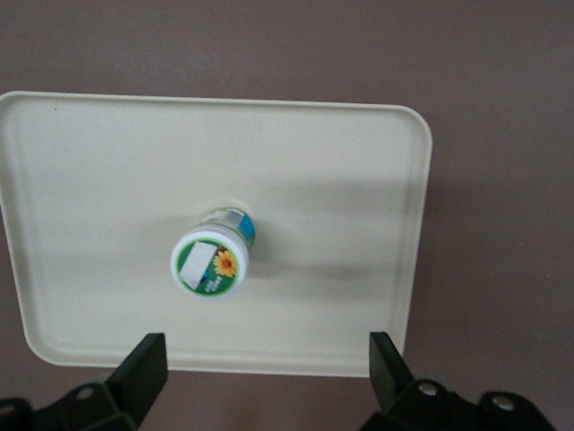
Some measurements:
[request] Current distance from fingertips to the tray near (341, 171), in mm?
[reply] 191 millimeters
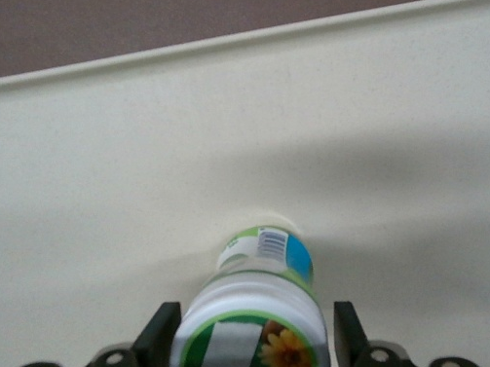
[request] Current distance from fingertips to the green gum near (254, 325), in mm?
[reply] 37 millimeters
